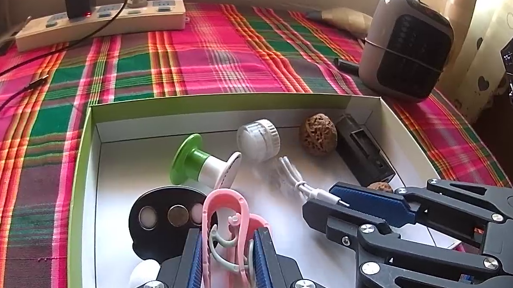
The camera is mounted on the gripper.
Q: What gripper opening do I need for the white cap seen at (256, 139)?
A: approximately 1.1 inches
Q: Which is closer: the white cap seen at (256, 139), the pink clip seen at (230, 199)?
A: the pink clip
